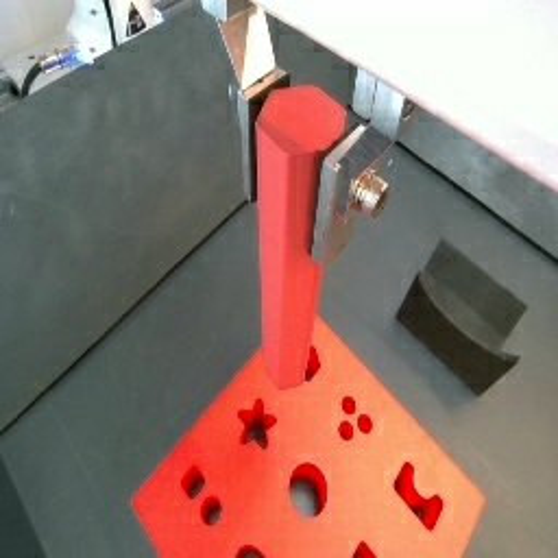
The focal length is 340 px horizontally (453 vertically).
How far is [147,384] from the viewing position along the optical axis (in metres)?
0.398

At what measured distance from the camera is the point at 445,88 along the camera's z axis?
69 millimetres

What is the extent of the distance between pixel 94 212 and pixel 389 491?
1.240 ft

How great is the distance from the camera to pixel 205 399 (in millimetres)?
393

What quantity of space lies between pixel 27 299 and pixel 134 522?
204mm

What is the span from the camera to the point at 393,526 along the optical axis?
0.300m

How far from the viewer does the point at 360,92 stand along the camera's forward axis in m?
0.106

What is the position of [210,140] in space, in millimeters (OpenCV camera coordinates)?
(-86, -147, 474)

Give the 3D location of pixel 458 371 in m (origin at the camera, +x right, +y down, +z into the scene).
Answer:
(0.227, 0.082, 0.412)

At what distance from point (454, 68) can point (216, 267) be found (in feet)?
1.388

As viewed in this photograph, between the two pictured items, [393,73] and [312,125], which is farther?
[312,125]

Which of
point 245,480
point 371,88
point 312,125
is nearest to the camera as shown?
point 371,88

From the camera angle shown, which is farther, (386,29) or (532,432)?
(532,432)

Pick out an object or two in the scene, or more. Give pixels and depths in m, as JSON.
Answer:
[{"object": "hexagon rod", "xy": [290, 240], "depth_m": 0.142}]

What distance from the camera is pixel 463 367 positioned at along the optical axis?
0.403 metres

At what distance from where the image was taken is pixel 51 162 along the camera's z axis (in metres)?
0.348

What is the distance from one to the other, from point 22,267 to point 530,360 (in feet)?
1.957

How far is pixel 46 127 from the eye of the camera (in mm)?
341
